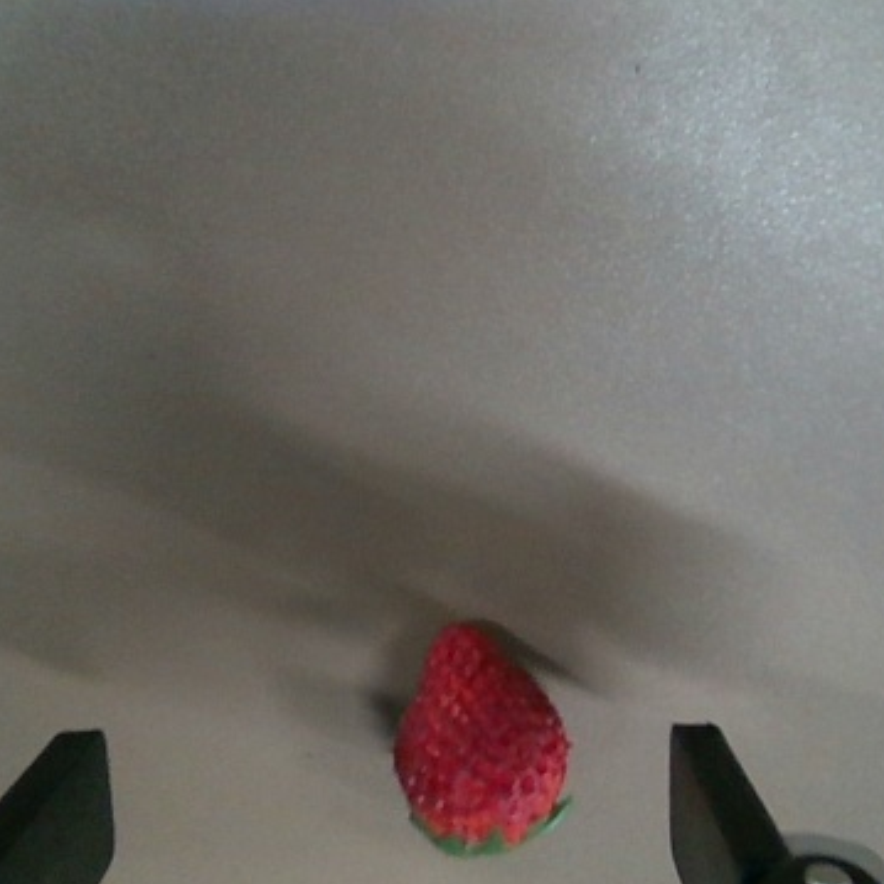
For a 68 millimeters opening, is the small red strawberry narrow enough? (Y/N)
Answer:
Y.
